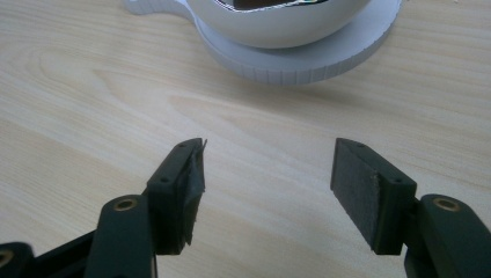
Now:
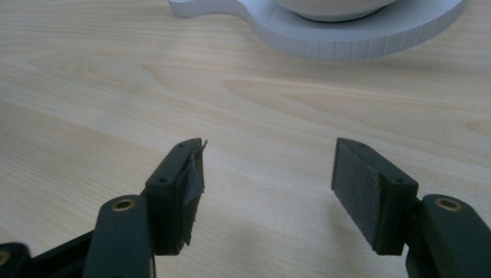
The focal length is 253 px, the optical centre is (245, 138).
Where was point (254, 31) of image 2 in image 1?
[201, 42]
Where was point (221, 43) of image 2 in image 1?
[170, 52]
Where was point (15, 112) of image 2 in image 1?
out of view
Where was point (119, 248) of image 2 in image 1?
on the gripper
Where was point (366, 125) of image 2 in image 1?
[283, 153]
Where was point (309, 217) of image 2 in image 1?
[228, 231]
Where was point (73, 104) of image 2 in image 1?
[27, 109]
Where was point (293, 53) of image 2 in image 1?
[234, 72]
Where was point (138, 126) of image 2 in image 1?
[91, 138]
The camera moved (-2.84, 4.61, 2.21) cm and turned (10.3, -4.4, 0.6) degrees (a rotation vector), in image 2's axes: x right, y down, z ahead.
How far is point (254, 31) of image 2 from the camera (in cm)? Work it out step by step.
Same point in image 1: (201, 42)
Lens distortion: small
Without the rotation = (201, 42) rotated by (-10.3, 4.4, -0.6) degrees = (222, 92)
Shift in y = 92 - 31 = 61 px
Pixels from centre = 92 - 138 = -46 px
Depth = (focal length · move down - pixels from centre · move ahead) / shift = (253 · 4.61 - (-46) · 2.21) / 61 = (1166.33 - (-101.66)) / 61 = 1267.99 / 61 = 20.8 cm
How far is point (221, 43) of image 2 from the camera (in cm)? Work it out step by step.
Same point in image 1: (170, 52)
Lens distortion: small
Without the rotation = (170, 52) rotated by (-10.3, 4.4, -0.6) degrees = (193, 102)
Shift in y = 102 - 43 = 59 px
Pixels from centre = 102 - 138 = -36 px
Depth = (focal length · move down - pixels from centre · move ahead) / shift = (253 · 4.61 - (-36) · 2.21) / 59 = (1166.33 - (-79.56)) / 59 = 1245.89 / 59 = 21.1 cm
